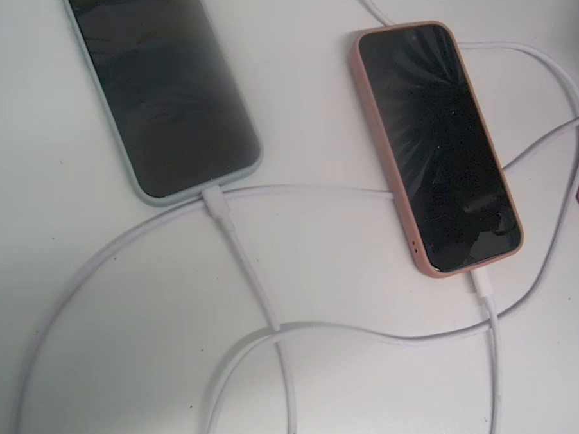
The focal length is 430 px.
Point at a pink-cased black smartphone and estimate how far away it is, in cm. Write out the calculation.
Position in the image: (423, 115)
Endpoints: (394, 26), (475, 267)
Span in the image = √((475 − 394)² + (267 − 26)²) = 254 px
True span ≈ 15.0 cm
Distance = focal length × true span ÷ span in the image = 430 × 15.0 ÷ 254 = 25.4 cm
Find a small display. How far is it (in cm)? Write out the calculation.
Position in the image: (154, 53)
Endpoints: (98, 82), (214, 38)
Span in the image = √((214 − 98)² + (82 − 38)²) = 124 px
True span ≈ 6.9 cm
Distance = focal length × true span ÷ span in the image = 430 × 6.9 ÷ 124 = 23.9 cm
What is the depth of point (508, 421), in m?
0.252
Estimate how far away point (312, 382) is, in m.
0.231
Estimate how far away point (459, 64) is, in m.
0.280
